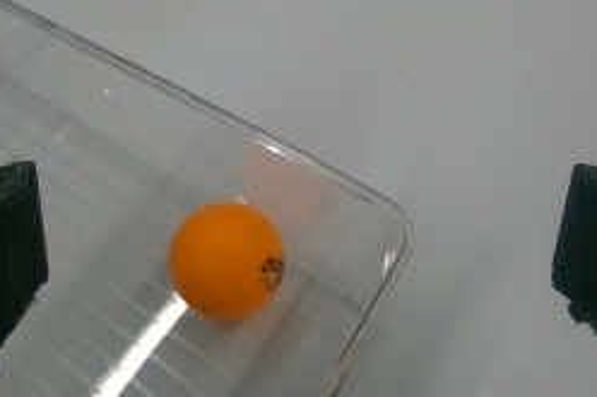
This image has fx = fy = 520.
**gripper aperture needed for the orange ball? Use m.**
Roughly 0.037 m.

